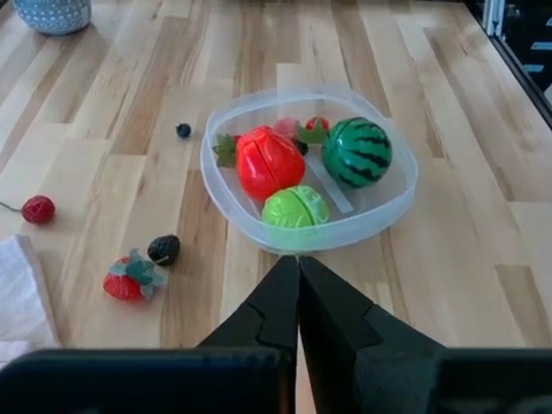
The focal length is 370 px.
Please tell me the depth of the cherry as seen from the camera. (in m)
about 0.313 m
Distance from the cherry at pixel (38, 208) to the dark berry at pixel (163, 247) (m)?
about 0.118 m
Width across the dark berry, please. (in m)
about 0.026 m
